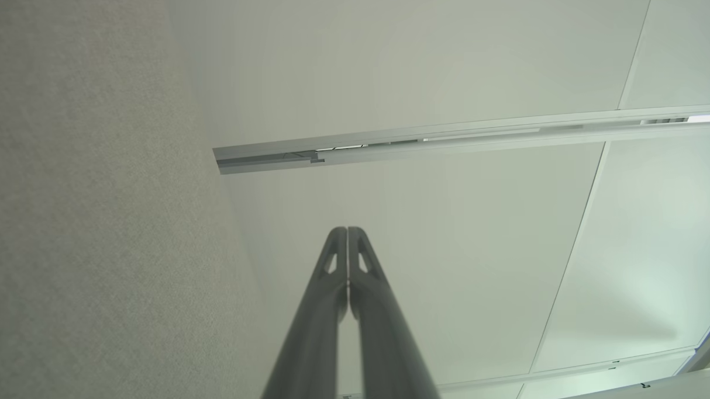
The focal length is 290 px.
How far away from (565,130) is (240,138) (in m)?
0.79

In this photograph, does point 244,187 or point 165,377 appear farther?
point 244,187

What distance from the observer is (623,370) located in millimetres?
1212

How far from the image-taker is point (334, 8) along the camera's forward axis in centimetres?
56.0

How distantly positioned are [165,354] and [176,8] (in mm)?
601

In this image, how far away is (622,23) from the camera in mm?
623

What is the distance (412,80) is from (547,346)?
114.3 centimetres

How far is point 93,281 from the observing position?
15.8cm

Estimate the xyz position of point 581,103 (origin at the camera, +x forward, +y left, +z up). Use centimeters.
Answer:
(69.3, -54.8, 23.4)

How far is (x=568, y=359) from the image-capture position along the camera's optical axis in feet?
3.74

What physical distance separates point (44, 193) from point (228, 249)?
0.25 m

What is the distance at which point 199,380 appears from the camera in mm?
248

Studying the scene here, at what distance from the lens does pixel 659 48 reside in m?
0.65

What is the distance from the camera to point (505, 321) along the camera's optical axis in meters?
1.00

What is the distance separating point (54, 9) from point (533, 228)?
997mm

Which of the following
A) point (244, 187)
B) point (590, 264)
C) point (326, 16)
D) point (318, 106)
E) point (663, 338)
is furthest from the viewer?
point (663, 338)

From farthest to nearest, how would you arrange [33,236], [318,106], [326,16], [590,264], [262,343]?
[590,264] > [318,106] > [326,16] > [262,343] > [33,236]

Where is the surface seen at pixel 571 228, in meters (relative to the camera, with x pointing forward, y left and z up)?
(0.852, -0.655, -0.087)

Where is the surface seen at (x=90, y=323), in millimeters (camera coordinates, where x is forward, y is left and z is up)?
(151, 150, -70)

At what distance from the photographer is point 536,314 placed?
1.00m

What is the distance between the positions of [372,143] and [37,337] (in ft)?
2.09

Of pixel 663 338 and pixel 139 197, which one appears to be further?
pixel 663 338

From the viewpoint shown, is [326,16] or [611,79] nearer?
[326,16]
